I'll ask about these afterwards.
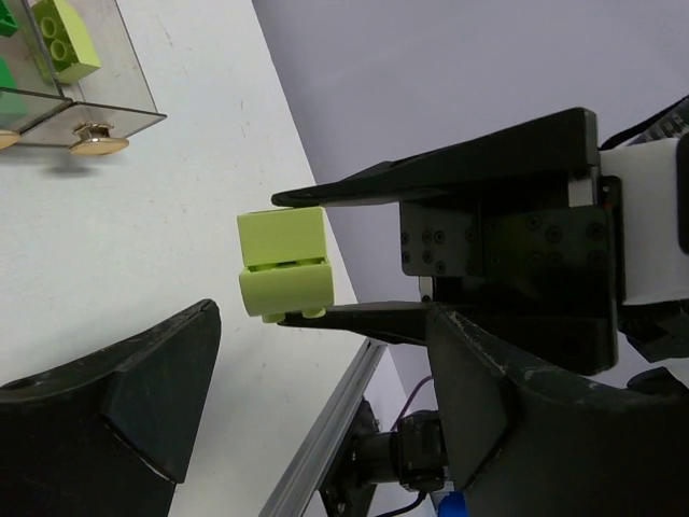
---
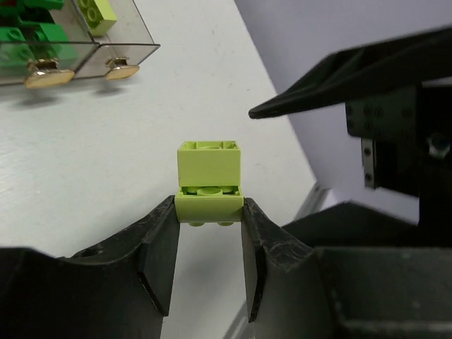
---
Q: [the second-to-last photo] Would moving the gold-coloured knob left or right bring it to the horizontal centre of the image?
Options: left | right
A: right
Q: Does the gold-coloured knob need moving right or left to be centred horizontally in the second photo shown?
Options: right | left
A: right
